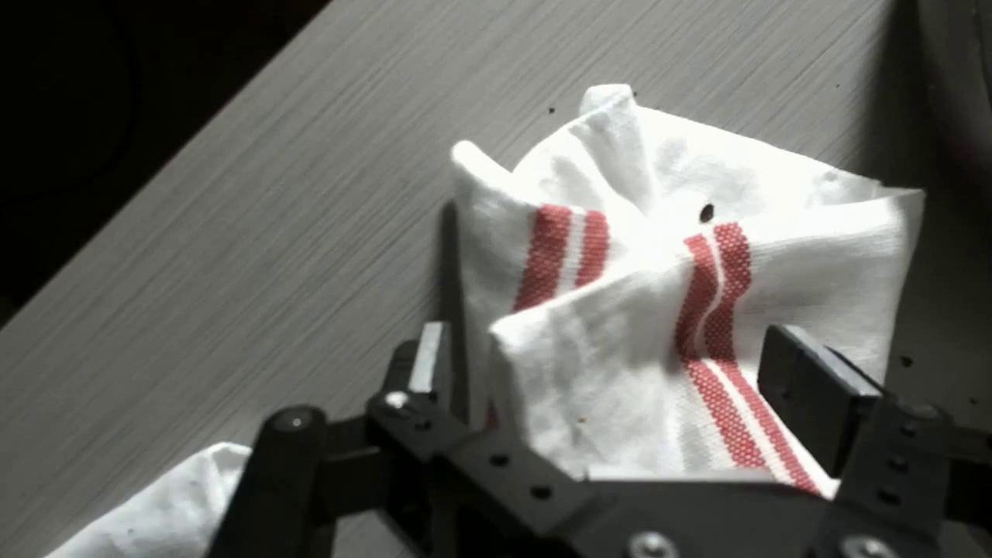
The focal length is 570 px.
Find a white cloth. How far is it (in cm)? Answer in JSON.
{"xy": [628, 295], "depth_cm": 17.7}
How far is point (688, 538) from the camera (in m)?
0.074
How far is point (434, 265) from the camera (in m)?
0.215
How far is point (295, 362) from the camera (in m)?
0.216
